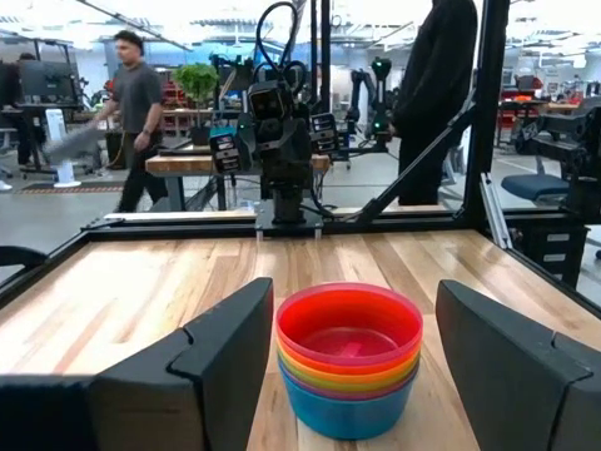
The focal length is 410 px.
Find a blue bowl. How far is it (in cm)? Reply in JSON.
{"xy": [349, 420], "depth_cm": 30.3}
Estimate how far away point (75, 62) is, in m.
4.811
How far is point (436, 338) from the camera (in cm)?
44.2
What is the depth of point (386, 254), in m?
0.677
